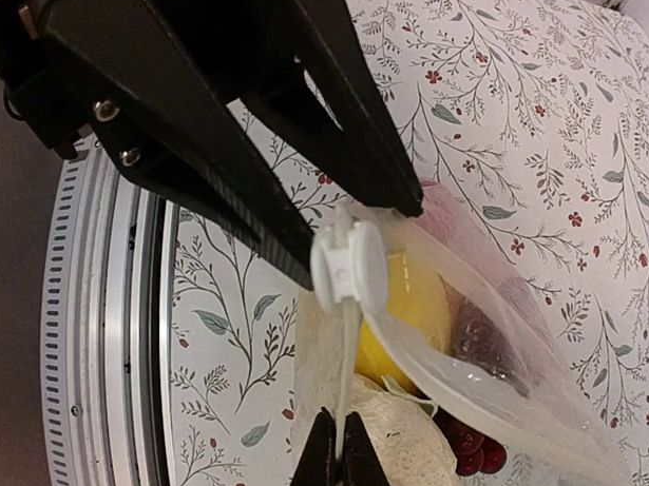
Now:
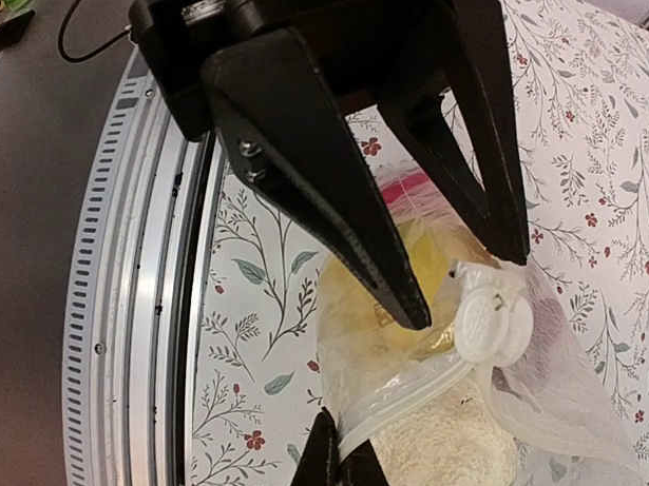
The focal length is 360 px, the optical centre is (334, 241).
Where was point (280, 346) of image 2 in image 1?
[251, 396]
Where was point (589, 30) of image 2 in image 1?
[550, 16]
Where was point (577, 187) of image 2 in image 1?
[556, 186]
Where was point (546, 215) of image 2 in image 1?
[525, 222]
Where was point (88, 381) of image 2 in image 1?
[69, 443]
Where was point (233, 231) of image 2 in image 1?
[191, 281]
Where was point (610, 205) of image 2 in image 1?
[594, 199]
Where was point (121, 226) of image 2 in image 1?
[83, 284]
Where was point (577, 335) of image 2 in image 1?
[573, 346]
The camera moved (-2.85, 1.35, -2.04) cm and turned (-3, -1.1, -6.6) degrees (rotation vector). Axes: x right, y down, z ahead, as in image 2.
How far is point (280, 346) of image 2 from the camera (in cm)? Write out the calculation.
Match in image 1: (251, 396)
Lens distortion: too large to triangulate
Depth by eye ≈ 29.1 cm
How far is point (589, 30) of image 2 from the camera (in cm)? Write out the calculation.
Match in image 1: (550, 16)
Lens distortion: too large to triangulate
Depth by eye ≈ 38.4 cm
